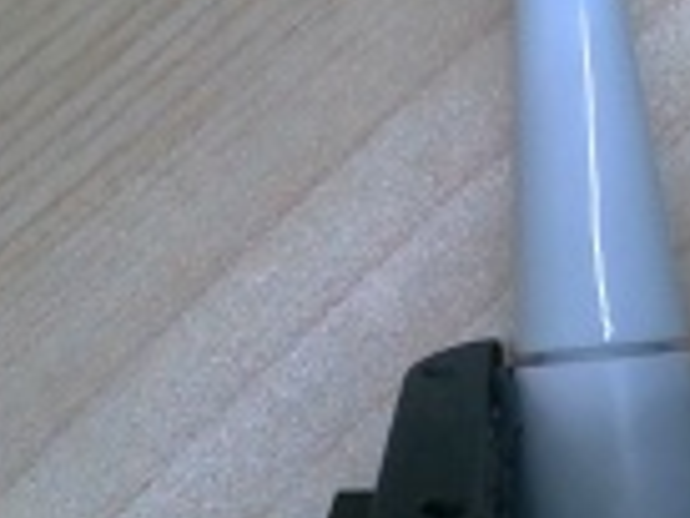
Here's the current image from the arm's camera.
Q: How far away does the surface at (329, 389) sit from the point where this was shot (m)?
A: 0.11 m.
Q: Camera distance of the surface at (475, 364) (m)?
A: 0.09 m.
Q: How much deeper does the surface at (57, 138) sit in the image than the surface at (486, 455) (m)?
A: 0.04 m.
Q: Depth difference? the surface at (163, 334) vs. the surface at (506, 414). (in m)
A: 0.03 m.
Q: Find the depth of the surface at (465, 399). (in m)
A: 0.09 m.
